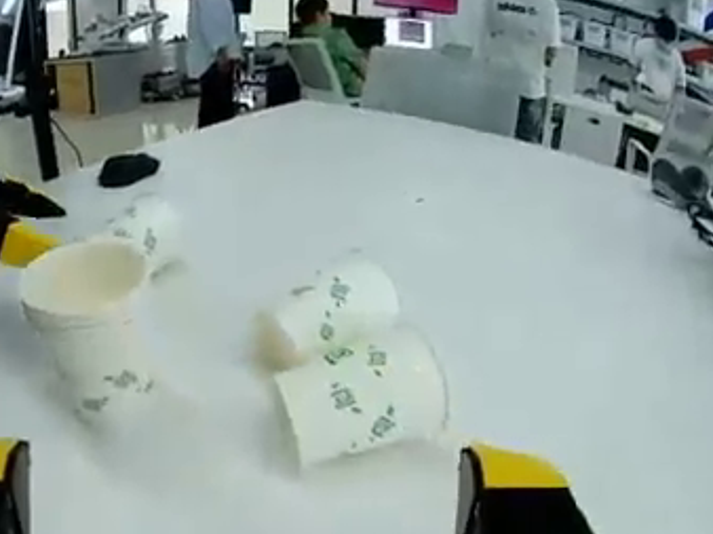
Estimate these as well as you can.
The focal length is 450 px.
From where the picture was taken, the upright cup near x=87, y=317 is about 177 mm away.
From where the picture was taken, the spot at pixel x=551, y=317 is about 396 mm away.
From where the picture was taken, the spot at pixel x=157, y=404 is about 253 mm away.
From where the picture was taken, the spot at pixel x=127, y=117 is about 4184 mm away.
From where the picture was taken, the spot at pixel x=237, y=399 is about 270 mm away.
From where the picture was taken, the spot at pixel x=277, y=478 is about 226 mm away.
